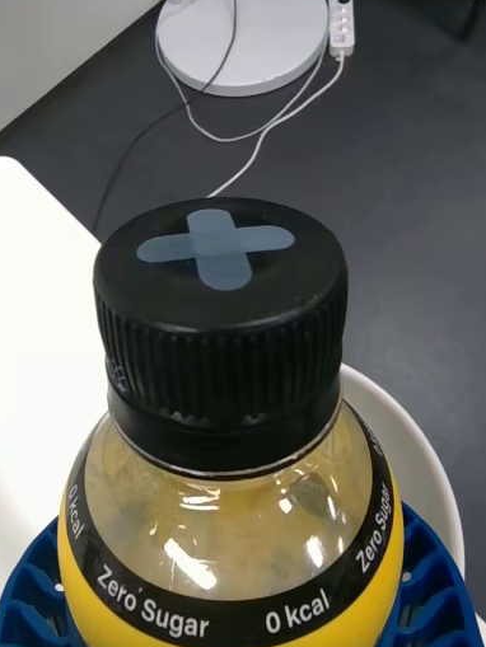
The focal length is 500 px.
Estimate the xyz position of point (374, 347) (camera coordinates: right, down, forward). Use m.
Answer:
(0.330, 0.061, 1.262)

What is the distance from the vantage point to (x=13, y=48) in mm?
1488

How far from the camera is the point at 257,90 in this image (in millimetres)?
1588

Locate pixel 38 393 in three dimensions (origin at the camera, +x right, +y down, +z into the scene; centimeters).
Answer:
(-22.0, 7.6, 53.4)

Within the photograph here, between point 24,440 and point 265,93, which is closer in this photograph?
point 24,440

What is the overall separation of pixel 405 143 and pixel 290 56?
1.518 feet

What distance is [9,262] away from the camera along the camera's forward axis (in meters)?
0.595

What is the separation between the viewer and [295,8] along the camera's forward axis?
1.660 m

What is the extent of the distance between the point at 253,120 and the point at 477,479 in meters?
1.189

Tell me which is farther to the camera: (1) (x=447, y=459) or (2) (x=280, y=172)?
(2) (x=280, y=172)

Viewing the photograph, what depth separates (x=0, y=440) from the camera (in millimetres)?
519

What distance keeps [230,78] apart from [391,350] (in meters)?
0.988

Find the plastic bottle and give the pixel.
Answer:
(222, 343)

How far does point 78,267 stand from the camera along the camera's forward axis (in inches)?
23.01

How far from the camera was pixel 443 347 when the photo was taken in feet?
4.084

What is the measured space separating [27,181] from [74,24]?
49.27 inches

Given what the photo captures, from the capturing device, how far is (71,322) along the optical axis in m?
0.560

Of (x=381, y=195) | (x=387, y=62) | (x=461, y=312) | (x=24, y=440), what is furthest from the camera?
(x=387, y=62)
